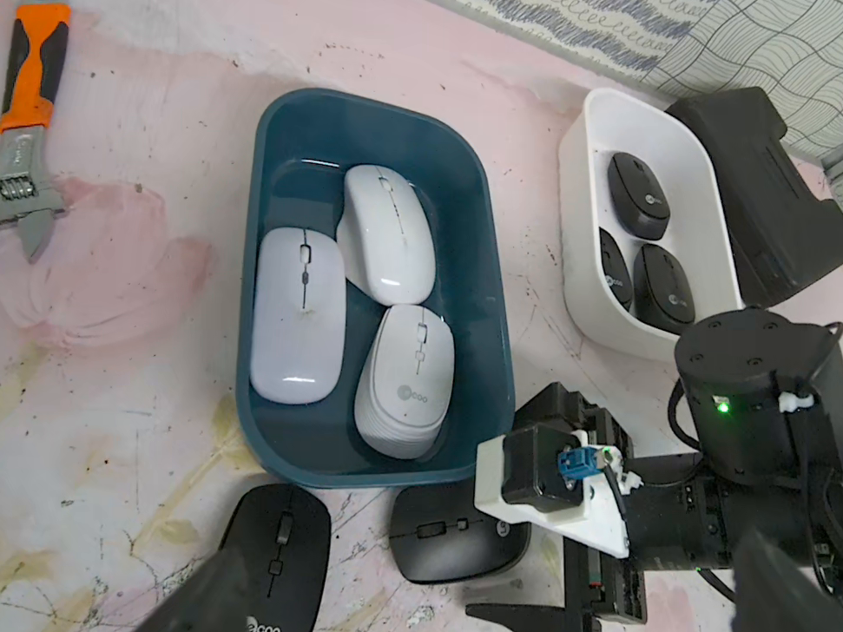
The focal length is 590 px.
How wide is the white mouse @ x=386, y=247 from the gripper's point of view, in cm? Tell me briefly. -> The estimated width of the white mouse @ x=386, y=247 is 6.7 centimetres.
Camera distance of the teal bin, in cm? Answer in a sentence. -> Relative to the camera, the teal bin sits at a depth of 42.3 centimetres.
How big is the white mouse @ x=386, y=247 along its longest side, in cm? Answer in a sentence. -> The estimate for the length of the white mouse @ x=386, y=247 is 10.1 centimetres.
What is the direct line distance between the black mouse @ x=450, y=543 and the teal bin @ x=323, y=131, in cm? Answer in a sentence. -> Going straight from the black mouse @ x=450, y=543 to the teal bin @ x=323, y=131 covers 27.4 centimetres.
Hey, which is nearer the camera, the white mouse @ x=386, y=247 or the black mouse @ x=450, y=543? Answer in a sentence. -> When the white mouse @ x=386, y=247 and the black mouse @ x=450, y=543 are compared by distance to the camera, the closer is the black mouse.
